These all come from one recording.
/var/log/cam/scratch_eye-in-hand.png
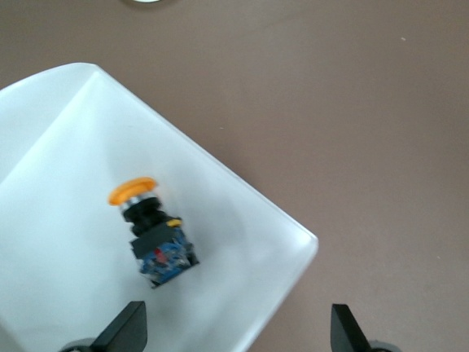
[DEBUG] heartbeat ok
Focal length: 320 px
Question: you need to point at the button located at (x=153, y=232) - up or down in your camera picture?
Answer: up

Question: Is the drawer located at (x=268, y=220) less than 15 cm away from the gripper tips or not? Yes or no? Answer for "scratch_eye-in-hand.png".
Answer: yes

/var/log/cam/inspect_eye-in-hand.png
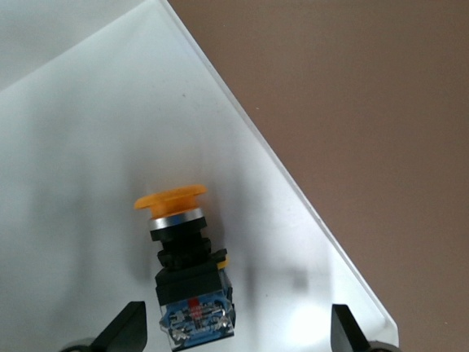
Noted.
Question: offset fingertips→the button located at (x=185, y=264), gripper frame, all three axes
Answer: left by 2.9 cm, up by 2.5 cm, forward by 0.2 cm

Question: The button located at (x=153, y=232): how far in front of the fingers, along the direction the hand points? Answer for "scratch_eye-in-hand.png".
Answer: approximately 7.6 cm

